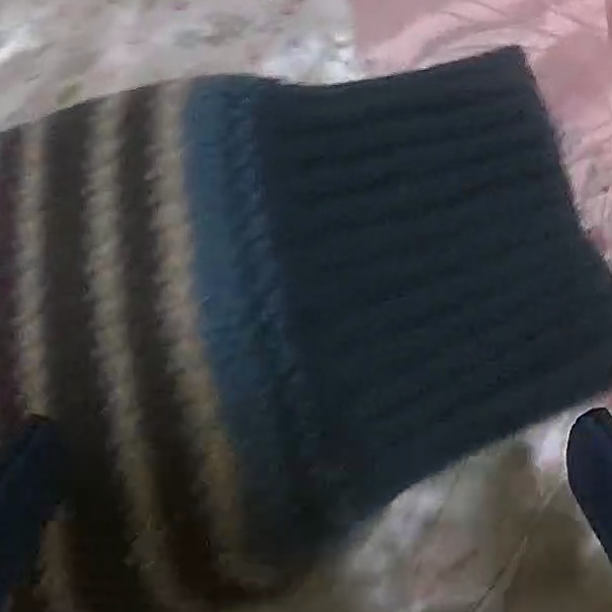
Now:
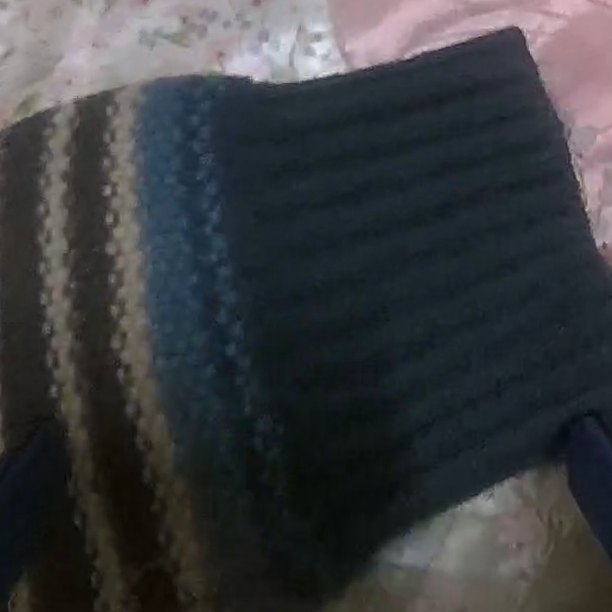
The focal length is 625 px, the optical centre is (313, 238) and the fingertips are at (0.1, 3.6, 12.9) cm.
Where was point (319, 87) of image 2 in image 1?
[346, 90]
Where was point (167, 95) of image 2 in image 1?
[210, 91]
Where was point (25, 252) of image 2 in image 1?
[71, 227]
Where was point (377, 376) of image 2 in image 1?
[397, 341]
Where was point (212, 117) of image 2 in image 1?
[252, 111]
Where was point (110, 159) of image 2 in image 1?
[157, 145]
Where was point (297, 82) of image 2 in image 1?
[325, 85]
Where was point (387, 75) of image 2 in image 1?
[406, 83]
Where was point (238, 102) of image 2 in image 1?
[275, 100]
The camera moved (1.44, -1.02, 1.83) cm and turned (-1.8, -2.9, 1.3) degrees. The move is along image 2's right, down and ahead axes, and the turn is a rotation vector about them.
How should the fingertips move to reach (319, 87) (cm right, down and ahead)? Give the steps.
Same point in image 1: (346, 90)
Lens distortion: small
With the camera's turn undone = (346, 90) rotated by (1.8, 2.9, -1.3) degrees = (375, 67)
Disparity in x = 375 − 319 = 56 px
Pixels from centre = 375 − 313 = 62 px
Depth = (focal length × move right − pixels from centre × move ahead) / disparity = (625 × 1.44 − 62 × 1.83) / 56 = (900 − 113.46) / 56 = 786.54 / 56 = 14.0 cm
Right of the camera = (x − centre x) × depth / focal length = (319 − 313) × 14.0 / 625 = 0.1 cm
Down from the camera = (y − centre y) × depth / focal length = (87 − 238) × 14.0 / 625 = -3.4 cm
Offset = (right, down, depth) − fingertips = (0.1, -3.4, 14.0) − (0.1, 3.6, 12.9) = (0.0, -7.0, 1.1) cm
Between the fingers? no
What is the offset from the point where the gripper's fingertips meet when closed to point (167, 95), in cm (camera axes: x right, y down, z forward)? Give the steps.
Same point in image 1: (210, 91)
Lens distortion: small
With the camera's turn undone = (210, 91) rotated by (1.8, 2.9, -1.3) degrees = (238, 73)
Disparity in x = 238 − 167 = 71 px
Pixels from centre = 238 − 313 = -75 px
Depth = (focal length × move right − pixels from centre × move ahead) / disparity = (625 × 1.44 − (-75) × 1.83) / 71 = (900 − (-137.25)) / 71 = 1037.25 / 71 = 14.6 cm
Right of the camera ≈ -3.5 cm
Down from the camera ≈ -3.5 cm
Offset = (right, down, depth) − fingertips = (-3.5, -3.5, 14.6) − (0.1, 3.6, 12.9) = (-3.6, -7.1, 1.7) cm
Between the fingers? no
